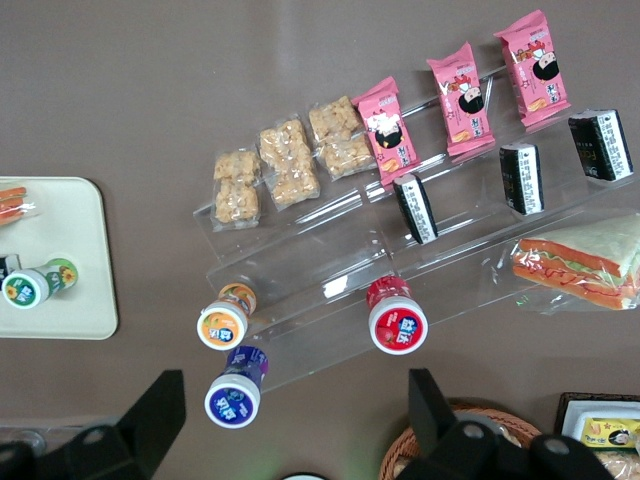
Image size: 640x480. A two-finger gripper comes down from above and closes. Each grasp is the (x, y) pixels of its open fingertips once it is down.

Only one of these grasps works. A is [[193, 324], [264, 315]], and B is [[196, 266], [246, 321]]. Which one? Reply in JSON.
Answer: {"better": "A", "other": "finger_hits_object"}

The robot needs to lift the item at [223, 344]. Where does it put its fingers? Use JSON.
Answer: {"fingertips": [[200, 300], [254, 334]]}

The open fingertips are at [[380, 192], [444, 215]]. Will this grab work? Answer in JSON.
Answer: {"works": true}

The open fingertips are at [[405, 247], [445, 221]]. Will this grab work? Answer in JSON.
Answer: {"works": true}

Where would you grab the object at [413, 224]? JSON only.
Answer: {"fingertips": [[393, 215], [434, 199]]}

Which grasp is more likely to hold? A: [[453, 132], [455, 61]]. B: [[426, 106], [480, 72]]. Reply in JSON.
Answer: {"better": "B", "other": "too_narrow"}

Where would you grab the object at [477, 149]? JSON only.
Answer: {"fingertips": [[426, 106], [488, 109]]}

